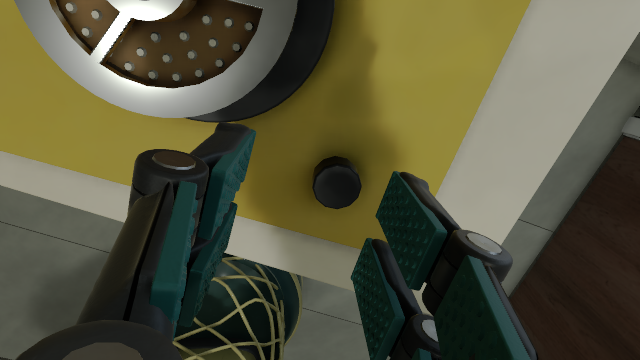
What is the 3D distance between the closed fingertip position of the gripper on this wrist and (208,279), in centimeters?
3.6

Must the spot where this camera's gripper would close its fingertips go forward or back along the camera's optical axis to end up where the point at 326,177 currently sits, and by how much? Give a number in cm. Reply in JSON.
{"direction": "forward", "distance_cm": 11.1}

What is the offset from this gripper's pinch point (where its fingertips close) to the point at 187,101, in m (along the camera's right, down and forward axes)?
(-0.050, -0.050, 0.023)

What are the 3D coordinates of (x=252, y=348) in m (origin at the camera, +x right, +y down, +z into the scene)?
(-0.203, 0.506, 1.102)

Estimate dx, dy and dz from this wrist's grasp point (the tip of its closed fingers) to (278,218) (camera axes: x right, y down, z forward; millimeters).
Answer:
(-26, 11, 140)

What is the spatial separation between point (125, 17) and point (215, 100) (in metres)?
0.04

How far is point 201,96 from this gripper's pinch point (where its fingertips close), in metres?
0.07

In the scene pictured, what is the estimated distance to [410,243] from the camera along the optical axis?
109mm

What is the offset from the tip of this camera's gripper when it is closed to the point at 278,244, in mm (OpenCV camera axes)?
(-28, 33, 157)

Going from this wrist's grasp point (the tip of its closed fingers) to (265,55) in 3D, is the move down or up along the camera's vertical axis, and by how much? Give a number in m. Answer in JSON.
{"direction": "up", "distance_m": 0.067}

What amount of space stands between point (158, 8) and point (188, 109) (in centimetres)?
3.9

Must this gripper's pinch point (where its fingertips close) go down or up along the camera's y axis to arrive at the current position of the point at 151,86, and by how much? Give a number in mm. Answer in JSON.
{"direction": "up", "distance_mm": 55}

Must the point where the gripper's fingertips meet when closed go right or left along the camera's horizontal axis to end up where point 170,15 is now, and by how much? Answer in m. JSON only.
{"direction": "left", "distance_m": 0.049}

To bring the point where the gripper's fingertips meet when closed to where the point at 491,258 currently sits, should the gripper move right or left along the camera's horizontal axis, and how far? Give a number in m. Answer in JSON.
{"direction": "right", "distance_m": 0.045}

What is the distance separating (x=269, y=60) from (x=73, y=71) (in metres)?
0.08

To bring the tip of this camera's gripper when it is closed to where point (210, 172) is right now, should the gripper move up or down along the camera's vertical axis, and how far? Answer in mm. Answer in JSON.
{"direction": "up", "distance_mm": 20}

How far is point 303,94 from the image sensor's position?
0.772 feet

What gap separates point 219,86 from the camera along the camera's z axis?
0.490ft

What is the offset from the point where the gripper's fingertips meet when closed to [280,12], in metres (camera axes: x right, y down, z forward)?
(-0.011, -0.082, 0.012)

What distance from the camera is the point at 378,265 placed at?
0.429ft
